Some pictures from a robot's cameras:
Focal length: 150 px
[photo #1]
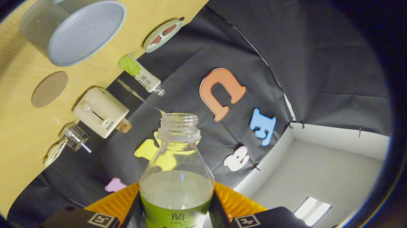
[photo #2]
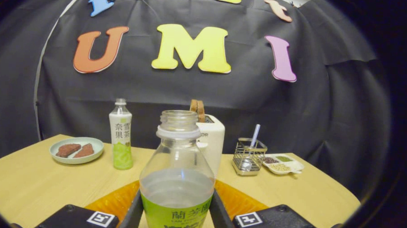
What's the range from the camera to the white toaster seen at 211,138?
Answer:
approx. 0.317 meters
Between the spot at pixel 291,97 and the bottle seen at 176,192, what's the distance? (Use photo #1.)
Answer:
approx. 1.319 meters
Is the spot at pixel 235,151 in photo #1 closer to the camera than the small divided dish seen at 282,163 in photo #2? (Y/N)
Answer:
N
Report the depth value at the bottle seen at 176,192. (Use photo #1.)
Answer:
approx. 0.085 meters
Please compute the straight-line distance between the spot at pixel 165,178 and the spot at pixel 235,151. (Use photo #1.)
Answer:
approx. 1.119 meters
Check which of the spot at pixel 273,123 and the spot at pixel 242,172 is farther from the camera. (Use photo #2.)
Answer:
the spot at pixel 273,123
